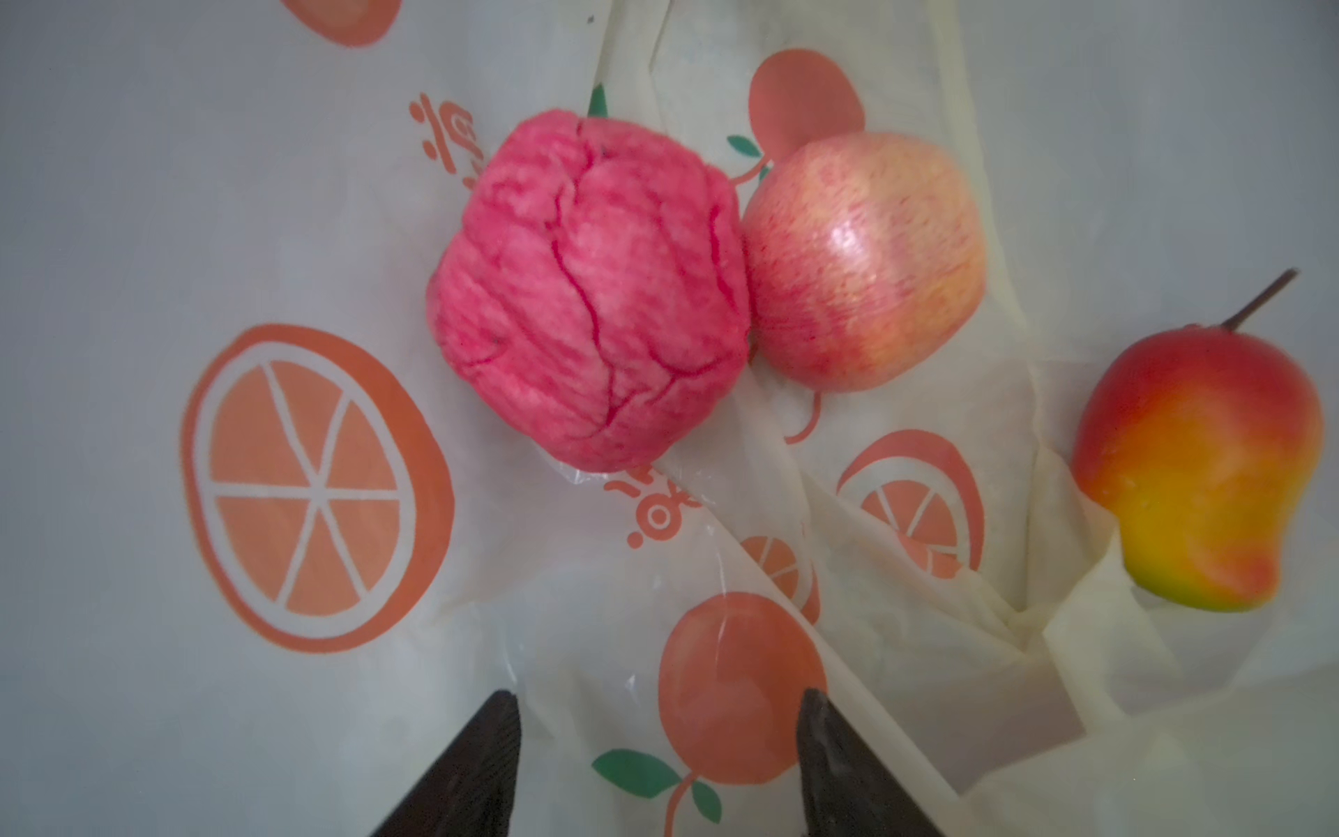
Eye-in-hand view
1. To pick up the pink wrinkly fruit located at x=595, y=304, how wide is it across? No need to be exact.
about 68 millimetres
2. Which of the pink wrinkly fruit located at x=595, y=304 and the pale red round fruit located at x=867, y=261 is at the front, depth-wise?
the pink wrinkly fruit
